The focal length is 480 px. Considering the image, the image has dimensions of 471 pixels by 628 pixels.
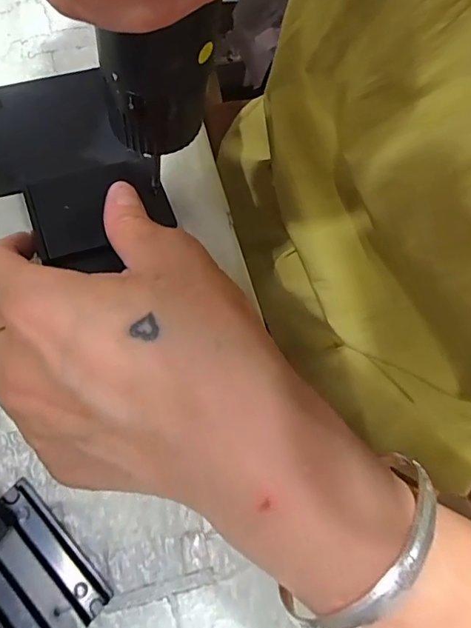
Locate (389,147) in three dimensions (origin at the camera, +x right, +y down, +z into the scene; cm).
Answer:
(6.2, -7.0, 19.2)

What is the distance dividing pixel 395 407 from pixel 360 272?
0.297 ft

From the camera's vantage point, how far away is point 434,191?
0.591 feet

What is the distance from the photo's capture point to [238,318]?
5.58 inches

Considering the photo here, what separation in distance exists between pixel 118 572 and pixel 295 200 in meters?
0.194

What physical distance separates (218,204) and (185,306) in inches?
4.49

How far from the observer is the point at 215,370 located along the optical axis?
13.3 centimetres

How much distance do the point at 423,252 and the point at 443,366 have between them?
76 millimetres

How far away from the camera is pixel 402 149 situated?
185mm

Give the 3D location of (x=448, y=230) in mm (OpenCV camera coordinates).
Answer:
(77, -33, 182)

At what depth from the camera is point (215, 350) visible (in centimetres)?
13.4

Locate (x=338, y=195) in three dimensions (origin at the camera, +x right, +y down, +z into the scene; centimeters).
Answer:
(5.9, -7.1, 27.4)

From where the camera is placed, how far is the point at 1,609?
0.190 meters

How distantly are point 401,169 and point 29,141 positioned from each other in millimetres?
163

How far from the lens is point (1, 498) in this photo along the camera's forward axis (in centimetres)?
19.9

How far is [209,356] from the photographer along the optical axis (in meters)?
0.134

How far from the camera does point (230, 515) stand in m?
0.141

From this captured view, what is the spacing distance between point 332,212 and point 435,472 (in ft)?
0.538
